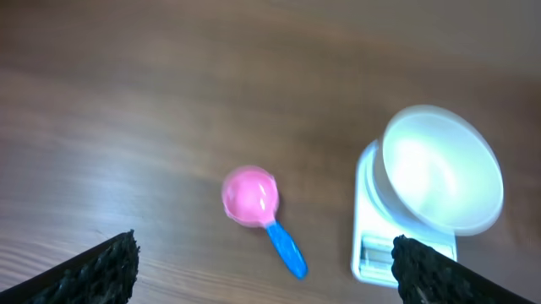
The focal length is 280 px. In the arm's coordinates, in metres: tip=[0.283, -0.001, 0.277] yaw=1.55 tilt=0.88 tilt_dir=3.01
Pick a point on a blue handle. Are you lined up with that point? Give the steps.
Blue handle: pixel (288, 250)
Where the gripper would land if lowered straight down: (238, 265)
Offset right in the picture: about 0.063 m
Offset up in the picture: about 0.018 m
Picture right, in the arm's axes = (cos(yaw), sin(yaw)) = (cos(1.55), sin(1.55)) = (0.021, 1.000)
Picture up, in the arm's axes = (-sin(yaw), cos(yaw)) = (-1.000, 0.021)
Move = offset right * picture right + offset up * picture up = 0.063 * (0.021, 1.000) + 0.018 * (-1.000, 0.021) = (-0.017, 0.063) m
Target = tip + move = (0.283, -0.001) + (-0.017, 0.063) = (0.266, 0.062) m
Length of the move = sqrt((-0.017)^2 + 0.063^2) = 0.065 m
Lined up (within 0.02 m)? 0.065 >= 0.02, so no
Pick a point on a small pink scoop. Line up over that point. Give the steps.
Small pink scoop: pixel (248, 189)
Where the gripper would land if lowered straight down: (238, 265)
Offset right in the picture: about 0.009 m
Offset up in the picture: about 0.101 m
Picture right, in the arm's axes = (cos(yaw), sin(yaw)) = (cos(1.55), sin(1.55)) = (0.021, 1.000)
Picture up, in the arm's axes = (-sin(yaw), cos(yaw)) = (-1.000, 0.021)
Move = offset right * picture right + offset up * picture up = 0.009 * (0.021, 1.000) + 0.101 * (-1.000, 0.021) = (-0.101, 0.011) m
Target = tip + move = (0.283, -0.001) + (-0.101, 0.011) = (0.182, 0.010) m
Length of the move = sqrt((-0.101)^2 + 0.011^2) = 0.102 m
Lined up already (within 0.02 m)? 0.102 >= 0.02, so no
